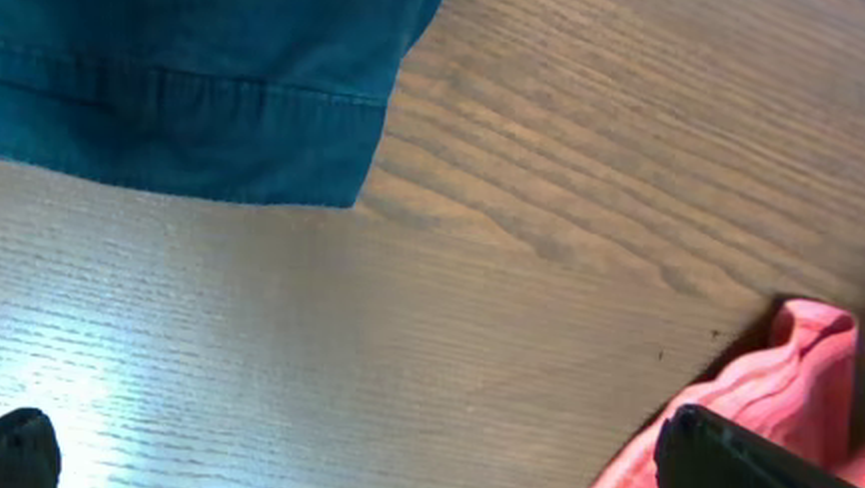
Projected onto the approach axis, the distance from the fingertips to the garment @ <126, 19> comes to 12 centimeters.
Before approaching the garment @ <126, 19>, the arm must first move 7 centimeters left and 4 centimeters up.
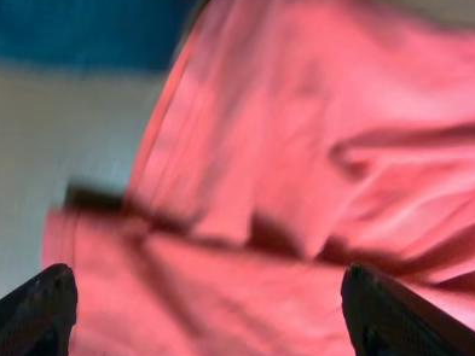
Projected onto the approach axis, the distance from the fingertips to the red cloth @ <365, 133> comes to 15 centimeters.
